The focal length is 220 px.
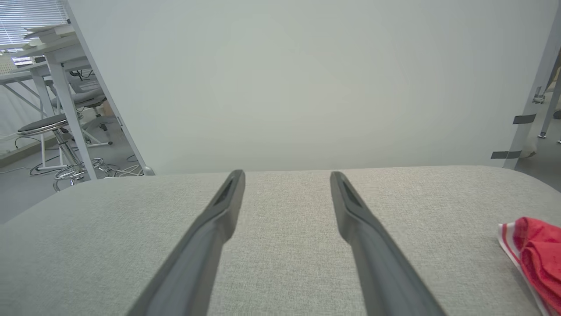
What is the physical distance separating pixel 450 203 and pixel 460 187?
0.178 feet

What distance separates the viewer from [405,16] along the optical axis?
1.427ft

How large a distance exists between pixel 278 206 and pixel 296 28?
413mm

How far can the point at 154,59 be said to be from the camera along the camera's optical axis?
633 millimetres

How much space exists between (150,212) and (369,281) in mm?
410

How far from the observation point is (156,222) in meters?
0.347

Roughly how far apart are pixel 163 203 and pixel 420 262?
407 millimetres

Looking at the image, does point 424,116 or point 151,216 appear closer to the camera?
point 151,216

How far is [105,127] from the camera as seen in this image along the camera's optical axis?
8.251 ft

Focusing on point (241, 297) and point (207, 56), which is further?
point (207, 56)

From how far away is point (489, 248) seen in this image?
0.231 m

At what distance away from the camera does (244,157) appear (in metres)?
0.729

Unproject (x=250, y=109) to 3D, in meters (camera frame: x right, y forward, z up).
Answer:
(-0.086, 0.634, 0.142)

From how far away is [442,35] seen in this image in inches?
17.07

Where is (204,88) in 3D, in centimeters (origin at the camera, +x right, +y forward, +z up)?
(-22.2, 63.8, 20.6)

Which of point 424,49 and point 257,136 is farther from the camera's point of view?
point 257,136

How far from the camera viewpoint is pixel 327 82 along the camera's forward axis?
542 millimetres

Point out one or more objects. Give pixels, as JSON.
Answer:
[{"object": "red garment", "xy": [537, 259]}]
